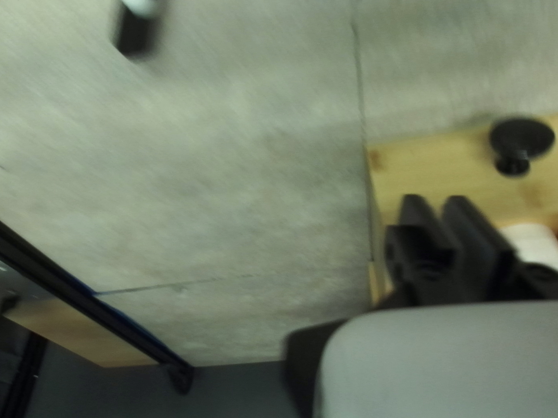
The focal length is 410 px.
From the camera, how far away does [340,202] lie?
1.081ft

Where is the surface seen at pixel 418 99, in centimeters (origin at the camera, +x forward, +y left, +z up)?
(24.9, -8.2, 6.5)

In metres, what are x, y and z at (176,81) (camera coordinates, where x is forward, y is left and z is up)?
(0.235, 0.058, 0.073)

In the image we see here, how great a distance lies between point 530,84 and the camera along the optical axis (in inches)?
9.54

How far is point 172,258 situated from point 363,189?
196 millimetres

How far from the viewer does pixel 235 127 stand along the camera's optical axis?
0.868 ft

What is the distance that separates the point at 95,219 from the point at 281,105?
0.642ft

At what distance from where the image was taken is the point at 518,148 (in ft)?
0.715

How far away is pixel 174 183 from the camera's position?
308 mm

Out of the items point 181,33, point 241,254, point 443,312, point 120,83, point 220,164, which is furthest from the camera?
point 241,254

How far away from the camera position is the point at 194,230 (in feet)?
1.181

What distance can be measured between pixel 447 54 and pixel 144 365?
67.8 centimetres

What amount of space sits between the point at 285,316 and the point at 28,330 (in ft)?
1.858

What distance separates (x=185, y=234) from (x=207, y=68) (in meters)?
0.177

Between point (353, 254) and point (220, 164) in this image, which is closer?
point (220, 164)

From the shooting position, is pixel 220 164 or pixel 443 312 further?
pixel 220 164

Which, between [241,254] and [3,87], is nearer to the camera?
[3,87]

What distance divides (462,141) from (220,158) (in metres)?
0.156

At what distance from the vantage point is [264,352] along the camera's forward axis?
2.123 ft

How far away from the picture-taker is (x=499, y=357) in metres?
0.073

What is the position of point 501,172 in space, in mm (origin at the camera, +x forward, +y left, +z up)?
(240, -126, 21)

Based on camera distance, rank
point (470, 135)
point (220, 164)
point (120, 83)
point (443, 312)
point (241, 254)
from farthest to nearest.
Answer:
point (241, 254)
point (220, 164)
point (470, 135)
point (120, 83)
point (443, 312)

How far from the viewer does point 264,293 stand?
46.9 cm
